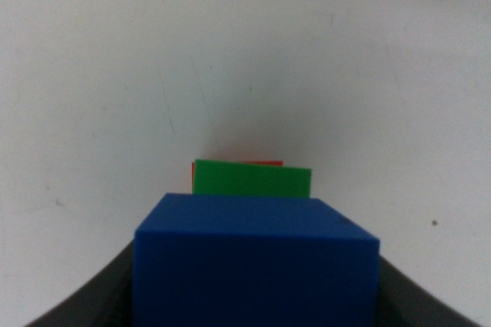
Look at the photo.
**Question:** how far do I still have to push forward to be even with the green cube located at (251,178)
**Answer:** 2.5 inches

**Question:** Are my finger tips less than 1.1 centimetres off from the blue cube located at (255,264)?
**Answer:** no

